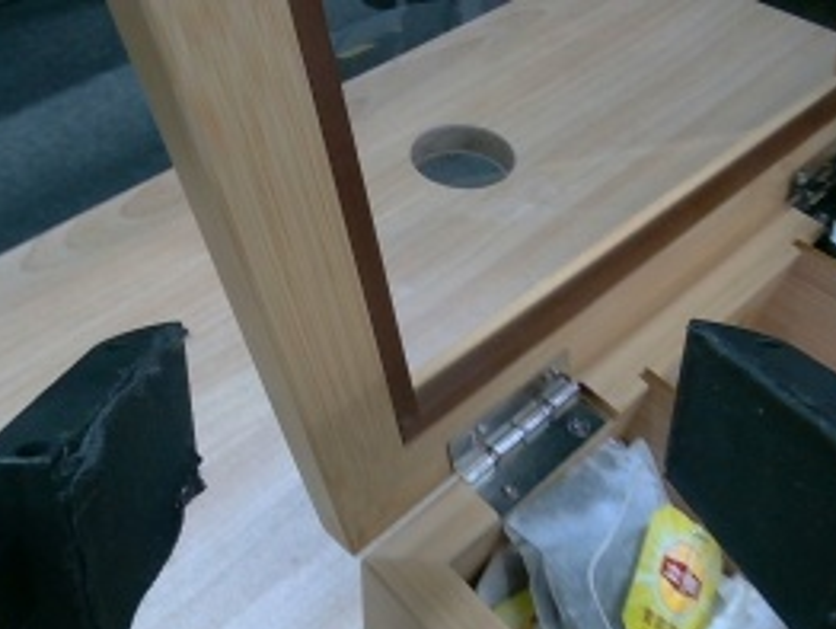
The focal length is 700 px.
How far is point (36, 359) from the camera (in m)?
0.257
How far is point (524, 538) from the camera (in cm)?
14.2
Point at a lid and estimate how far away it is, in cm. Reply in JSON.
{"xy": [333, 244], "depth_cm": 10.6}
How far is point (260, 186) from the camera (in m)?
0.096
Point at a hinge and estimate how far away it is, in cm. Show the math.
Location: (547, 419)
Edges: (499, 407), (554, 469)
Size in the image = sqrt((554 - 499)**2 + (469 - 407)**2) = 83 px
True size ~ 1.9 cm
Distance from the camera = focal length * true size / size in the image = 700 * 1.9 / 83 = 16.0 cm
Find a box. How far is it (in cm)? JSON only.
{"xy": [604, 295], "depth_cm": 16.0}
